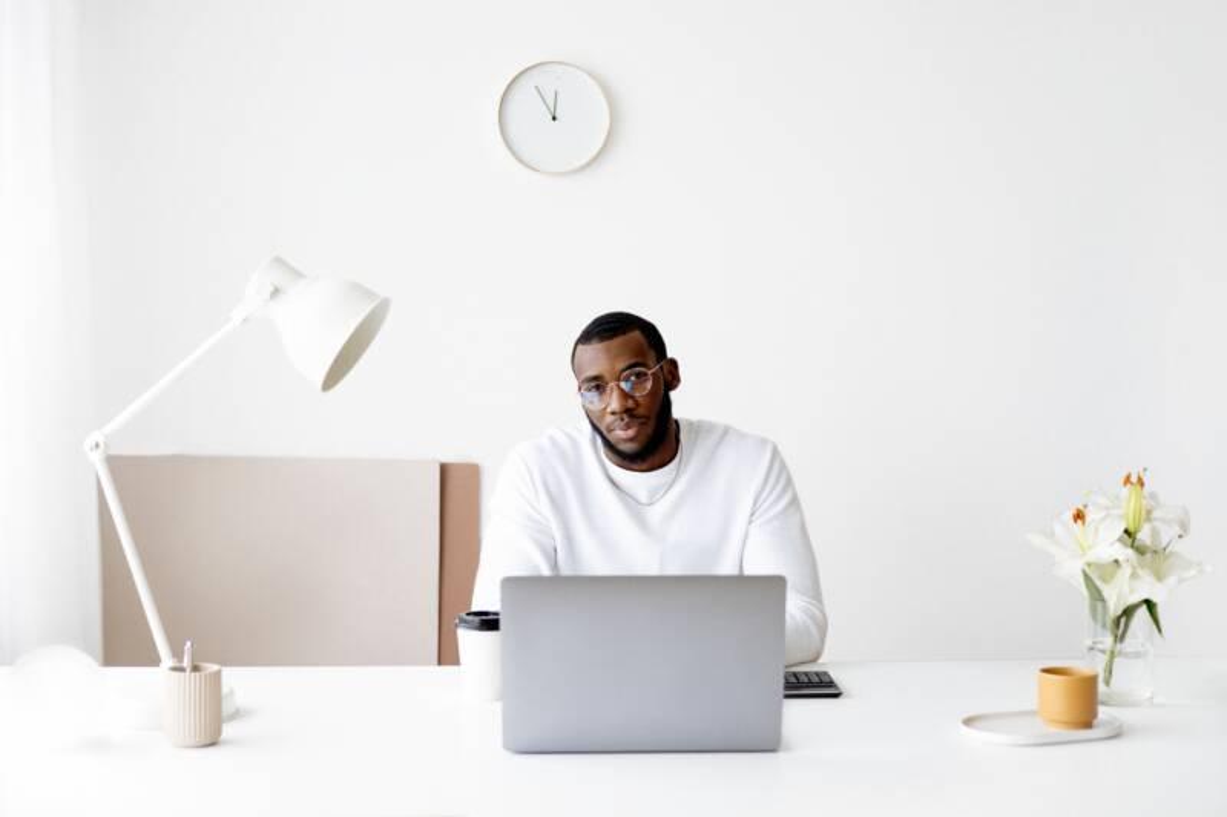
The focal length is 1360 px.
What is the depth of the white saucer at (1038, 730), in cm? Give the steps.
Opposite edges: (961, 728), (1123, 728)
Real size ≈ 20.4 cm
Size in the image = 1123 − 961 = 162 px
Distance from the camera = focal length × real size ÷ size in the image = 1360 × 20.4 ÷ 162 = 171.3 cm
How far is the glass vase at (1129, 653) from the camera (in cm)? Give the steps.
Opposite edges: (1102, 602), (1102, 703)
Real size ≈ 14.2 cm
Size in the image = 703 − 602 = 101 px
Distance from the camera = focal length × real size ÷ size in the image = 1360 × 14.2 ÷ 101 = 191.2 cm
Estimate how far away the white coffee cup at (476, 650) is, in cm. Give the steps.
Opposite edges: (481, 610), (480, 698)
Real size ≈ 12.3 cm
Size in the image = √((481 − 480)² + (698 − 610)²) = 88 px
Distance from the camera = focal length × real size ÷ size in the image = 1360 × 12.3 ÷ 88 = 190.1 cm
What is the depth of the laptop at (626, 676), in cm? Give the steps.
Opposite edges: (501, 665), (784, 665)
Real size ≈ 33.5 cm
Size in the image = 784 − 501 = 283 px
Distance from the camera = focal length × real size ÷ size in the image = 1360 × 33.5 ÷ 283 = 161.0 cm
